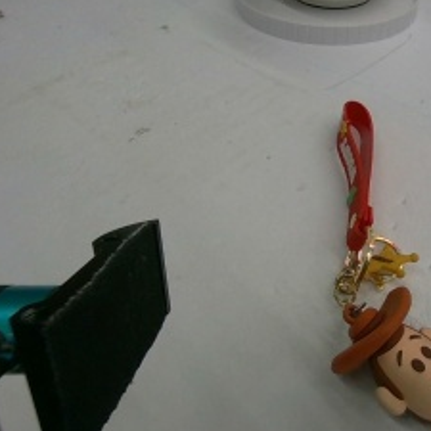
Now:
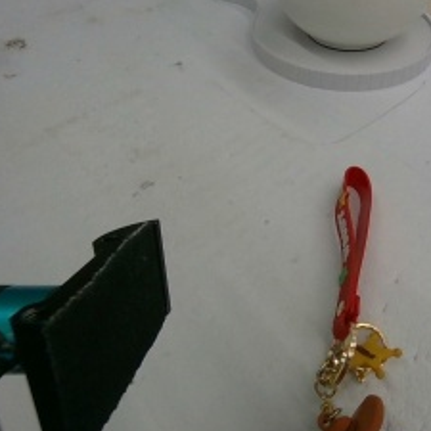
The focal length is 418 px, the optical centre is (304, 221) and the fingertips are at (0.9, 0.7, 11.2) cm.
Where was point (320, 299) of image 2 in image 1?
[330, 221]
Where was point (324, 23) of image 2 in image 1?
out of view
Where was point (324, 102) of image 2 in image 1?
[314, 55]
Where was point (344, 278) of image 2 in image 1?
[353, 196]
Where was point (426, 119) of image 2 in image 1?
[416, 66]
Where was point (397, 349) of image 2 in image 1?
[414, 254]
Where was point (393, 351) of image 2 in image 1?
[410, 256]
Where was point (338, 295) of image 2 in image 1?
[348, 214]
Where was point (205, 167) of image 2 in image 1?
[201, 113]
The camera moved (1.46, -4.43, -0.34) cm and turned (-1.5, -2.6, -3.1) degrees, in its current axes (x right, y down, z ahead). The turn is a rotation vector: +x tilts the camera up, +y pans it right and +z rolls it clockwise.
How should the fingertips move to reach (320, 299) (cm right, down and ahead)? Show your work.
In image 1: (330, 221)
Lens distortion: small
With the camera's turn undone = (330, 221) rotated by (1.5, 2.6, 3.1) degrees = (349, 212)
Parallax in y = 212 − 299 = -87 px
Pixels from centre = 212 − 221 = -9 px
Depth = (focal length × move down − pixels from centre × move ahead) ÷ parallax = (418 × (-4.43) − (-9) × (-0.34)) ÷ (-87) = (-1851.74 − 3.06) ÷ (-87) = -1854.8 ÷ (-87) = 21.3 cm
Right of the camera = (x − centre x) × depth ÷ focal length = (320 − 304) × 21.3 ÷ 418 = 0.8 cm
Down from the camera = (y − centre y) × depth ÷ focal length = (299 − 221) × 21.3 ÷ 418 = 4.0 cm
Offset = (right, down, depth) − fingertips = (0.8, 4.0, 21.3) − (0.9, 0.7, 11.2) = (-0.1, 3.3, 10.1) cm
Between the fingers? no
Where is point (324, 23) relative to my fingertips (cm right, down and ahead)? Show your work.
In image 1: out of view, so can't triangulate
Depth by eye ≈ 31.2 cm
Right of the camera = (x − centre x) × depth ÷ focal length = (324 − 304) × 31.2 ÷ 418 = 1.5 cm
Down from the camera = (y − centre y) × depth ÷ focal length = (23 − 221) × 31.2 ÷ 418 = -14.8 cm
Offset = (right, down, depth) − fingertips = (1.5, -14.8, 31.2) − (0.9, 0.7, 11.2) = (0.6, -15.5, 20.0) cm
Between the fingers? no
